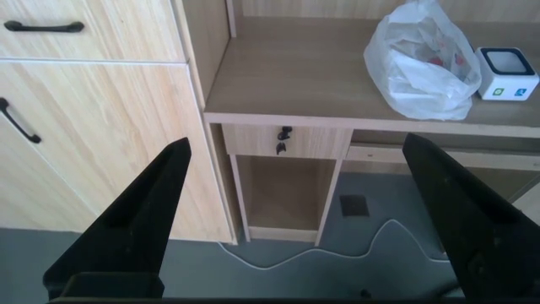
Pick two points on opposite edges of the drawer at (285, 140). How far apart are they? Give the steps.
Physical size ≈ 28.6 cm
Edge pixels: (225, 138), (348, 144)
Size in pixels = √((348 − 225)² + (144 − 138)²) = 123 px
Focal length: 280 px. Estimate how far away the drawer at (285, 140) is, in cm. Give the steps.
Depth = focal length × physical size ÷ size in pixels = 280 × 28.6 ÷ 123 = 65.1 cm
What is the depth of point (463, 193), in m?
0.089
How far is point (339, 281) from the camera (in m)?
1.006
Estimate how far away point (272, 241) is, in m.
1.094
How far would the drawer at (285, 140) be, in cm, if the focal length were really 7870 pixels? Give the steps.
Depth = focal length × physical size ÷ size in pixels = 7870 × 28.6 ÷ 123 = 1829.9 cm
